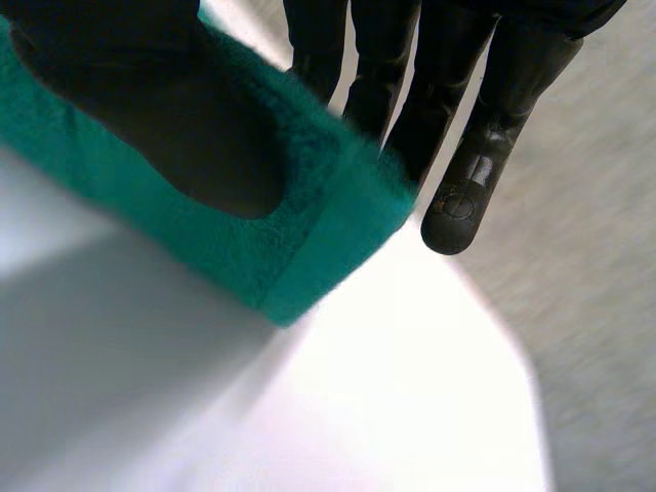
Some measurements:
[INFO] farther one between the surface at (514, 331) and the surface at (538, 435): the surface at (514, 331)
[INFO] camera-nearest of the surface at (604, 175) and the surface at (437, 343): the surface at (437, 343)
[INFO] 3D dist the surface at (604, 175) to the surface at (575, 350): 25 centimetres
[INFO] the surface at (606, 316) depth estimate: 54 centimetres
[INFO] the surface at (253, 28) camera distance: 55 centimetres
